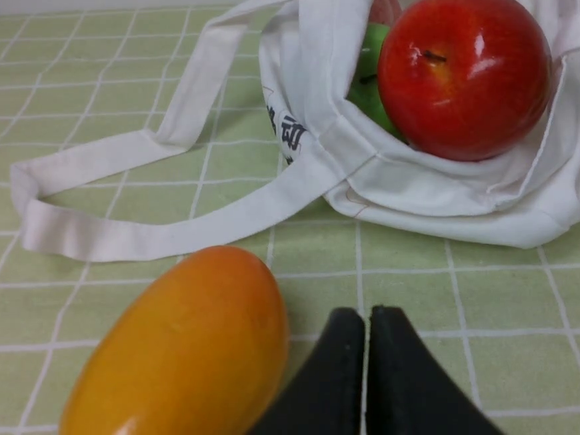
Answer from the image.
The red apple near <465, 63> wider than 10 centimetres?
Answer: No.
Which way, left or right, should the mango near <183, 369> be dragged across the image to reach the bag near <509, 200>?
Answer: Right.
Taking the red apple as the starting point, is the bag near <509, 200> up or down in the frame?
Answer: Down.
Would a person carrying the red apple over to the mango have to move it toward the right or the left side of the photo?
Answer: Left.
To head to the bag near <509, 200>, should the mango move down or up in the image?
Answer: Up.
